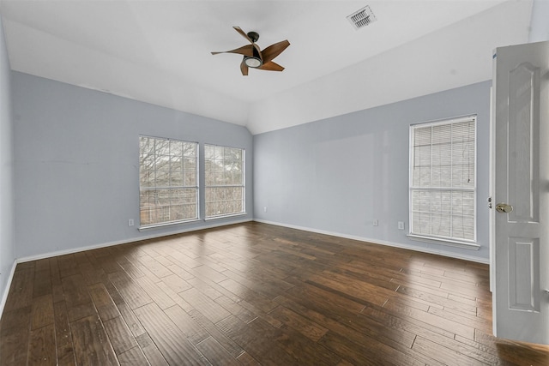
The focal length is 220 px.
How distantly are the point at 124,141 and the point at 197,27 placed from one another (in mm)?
2614

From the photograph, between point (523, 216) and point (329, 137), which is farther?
point (329, 137)

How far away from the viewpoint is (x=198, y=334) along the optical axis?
1.67 m

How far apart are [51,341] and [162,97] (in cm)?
409

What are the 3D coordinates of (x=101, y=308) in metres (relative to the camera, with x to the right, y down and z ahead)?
(-1.60, 1.16, 2.02)

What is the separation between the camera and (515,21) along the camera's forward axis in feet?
7.89

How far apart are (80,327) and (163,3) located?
3182 millimetres

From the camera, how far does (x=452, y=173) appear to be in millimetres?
3400

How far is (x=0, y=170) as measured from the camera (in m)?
2.16

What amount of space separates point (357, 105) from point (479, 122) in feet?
6.00

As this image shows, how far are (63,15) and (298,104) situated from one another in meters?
3.79

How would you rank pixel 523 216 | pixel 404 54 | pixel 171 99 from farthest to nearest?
pixel 171 99, pixel 404 54, pixel 523 216

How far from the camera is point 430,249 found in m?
3.51

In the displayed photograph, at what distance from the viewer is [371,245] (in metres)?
3.93

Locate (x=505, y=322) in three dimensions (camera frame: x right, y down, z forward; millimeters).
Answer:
(1676, 1014, 1580)

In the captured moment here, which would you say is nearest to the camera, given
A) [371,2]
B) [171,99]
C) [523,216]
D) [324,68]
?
[523,216]

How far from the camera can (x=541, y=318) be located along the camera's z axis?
153 centimetres

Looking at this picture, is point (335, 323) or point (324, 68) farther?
point (324, 68)

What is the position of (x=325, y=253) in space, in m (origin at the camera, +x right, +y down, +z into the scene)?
(0.83, 1.15, 3.55)

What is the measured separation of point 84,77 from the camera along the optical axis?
11.6ft

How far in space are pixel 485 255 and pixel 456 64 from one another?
8.84 ft

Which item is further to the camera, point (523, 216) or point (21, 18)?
point (21, 18)

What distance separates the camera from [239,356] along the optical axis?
1.45m
